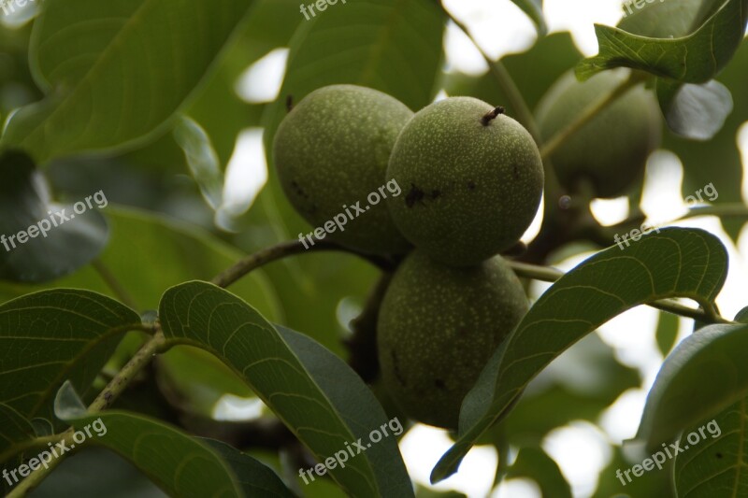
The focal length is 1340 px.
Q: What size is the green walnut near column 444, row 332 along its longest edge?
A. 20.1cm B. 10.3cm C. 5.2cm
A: C. 5.2cm
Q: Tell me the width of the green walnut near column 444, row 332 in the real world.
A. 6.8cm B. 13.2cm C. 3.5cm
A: C. 3.5cm
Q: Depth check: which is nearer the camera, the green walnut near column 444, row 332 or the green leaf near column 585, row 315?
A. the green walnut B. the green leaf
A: B. the green leaf
